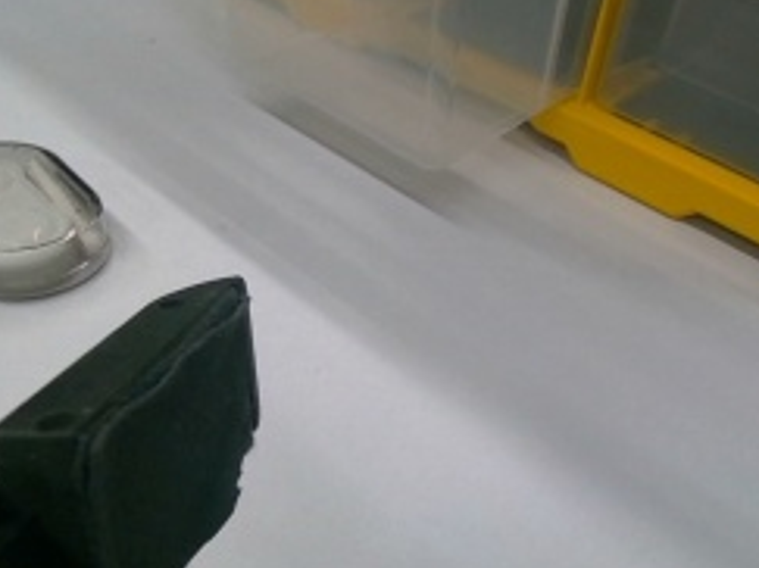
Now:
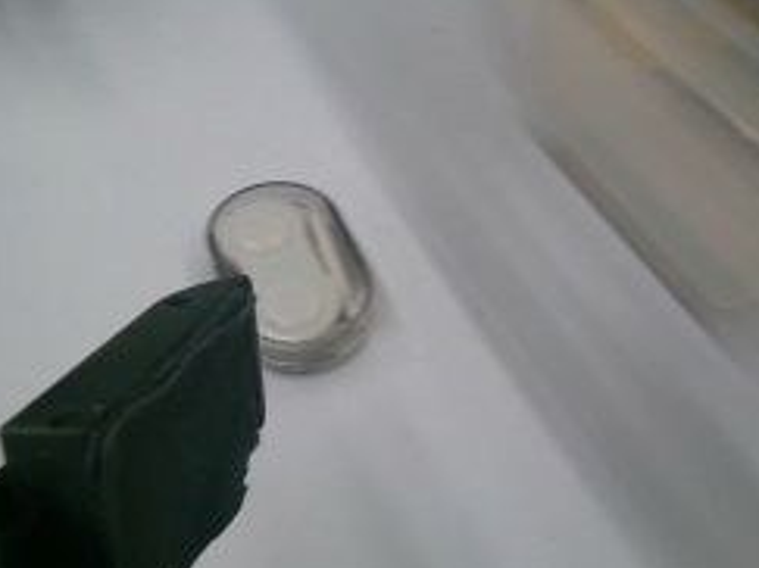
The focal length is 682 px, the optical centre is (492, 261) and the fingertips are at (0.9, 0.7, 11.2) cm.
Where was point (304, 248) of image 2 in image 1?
[24, 189]
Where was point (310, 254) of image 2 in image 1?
[32, 192]
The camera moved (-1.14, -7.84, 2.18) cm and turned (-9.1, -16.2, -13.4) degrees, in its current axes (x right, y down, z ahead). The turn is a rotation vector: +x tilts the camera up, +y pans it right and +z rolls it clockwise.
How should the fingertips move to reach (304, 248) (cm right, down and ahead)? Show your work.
In image 1: (24, 189)
Lens distortion: small
Without the rotation = (24, 189) rotated by (9.1, 16.2, 13.4) degrees = (291, 17)
Parallax in y = 17 − 248 = -231 px
Pixels from centre = 17 − 261 = -244 px
Depth = (focal length × move down − pixels from centre × move ahead) / parallax = (682 × (-7.84) − (-244) × 2.18) / (-231) = (-5346.88 − (-531.92)) / (-231) = -4814.96 / (-231) = 20.8 cm
Right of the camera = (x − centre x) × depth / focal length = (304 − 492) × 20.8 / 682 = -5.7 cm
Down from the camera = (y − centre y) × depth / focal length = (248 − 261) × 20.8 / 682 = -0.4 cm
From the fingertips = (right, down, depth) − fingertips = (-5.7, -0.4, 20.8) − (0.9, 0.7, 11.2) = (-6.6, -1.1, 9.6) cm
Would the fingertips close on that exact spot? no
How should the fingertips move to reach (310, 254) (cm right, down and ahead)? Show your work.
In image 1: (32, 192)
Lens distortion: small
Without the rotation = (32, 192) rotated by (9.1, 16.2, 13.4) degrees = (297, 21)
Parallax in y = 21 − 254 = -233 px
Pixels from centre = 21 − 261 = -240 px
Depth = (focal length × move down − pixels from centre × move ahead) / parallax = (682 × (-7.84) − (-240) × 2.18) / (-233) = (-5346.88 − (-523.2)) / (-233) = -4823.68 / (-233) = 20.7 cm
Right of the camera = (x − centre x) × depth / focal length = (310 − 492) × 20.7 / 682 = -5.5 cm
Down from the camera = (y − centre y) × depth / focal length = (254 − 261) × 20.7 / 682 = -0.2 cm
From the fingertips = (right, down, depth) − fingertips = (-5.5, -0.2, 20.7) − (0.9, 0.7, 11.2) = (-6.4, -0.9, 9.5) cm
Would the fingertips close on that exact spot? no
